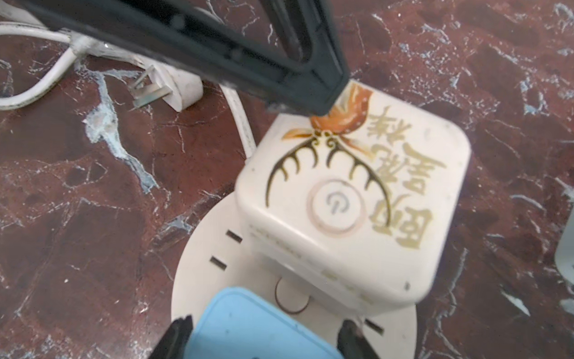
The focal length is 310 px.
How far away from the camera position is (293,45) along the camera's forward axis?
0.09 metres

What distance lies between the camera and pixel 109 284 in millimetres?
160

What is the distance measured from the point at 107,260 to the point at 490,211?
212 millimetres

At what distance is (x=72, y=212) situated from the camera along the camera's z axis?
0.551ft

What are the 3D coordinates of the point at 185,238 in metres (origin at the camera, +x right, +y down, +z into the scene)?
(-0.057, 0.030, 0.168)

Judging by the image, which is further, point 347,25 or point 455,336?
point 347,25

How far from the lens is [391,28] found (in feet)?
0.69

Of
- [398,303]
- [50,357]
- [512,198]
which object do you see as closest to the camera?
[398,303]

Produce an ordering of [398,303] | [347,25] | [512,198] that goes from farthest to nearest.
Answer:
1. [347,25]
2. [512,198]
3. [398,303]

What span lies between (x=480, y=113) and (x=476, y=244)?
74mm

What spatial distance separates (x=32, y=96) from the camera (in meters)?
0.18

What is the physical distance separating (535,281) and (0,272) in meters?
0.28

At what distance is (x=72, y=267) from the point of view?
16.1 cm

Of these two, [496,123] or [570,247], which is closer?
[570,247]

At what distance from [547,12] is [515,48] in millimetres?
38

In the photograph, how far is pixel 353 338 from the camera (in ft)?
0.29

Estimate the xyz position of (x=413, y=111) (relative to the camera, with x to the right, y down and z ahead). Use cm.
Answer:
(3.7, -1.9, 9.4)

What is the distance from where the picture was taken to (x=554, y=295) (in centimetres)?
17.1

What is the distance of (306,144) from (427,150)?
3.4 cm

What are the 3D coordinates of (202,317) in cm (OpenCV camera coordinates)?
(-2.3, 3.5, 8.3)

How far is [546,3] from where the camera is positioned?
8.63 inches

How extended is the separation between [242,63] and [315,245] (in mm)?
46

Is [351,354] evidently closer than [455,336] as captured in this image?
Yes
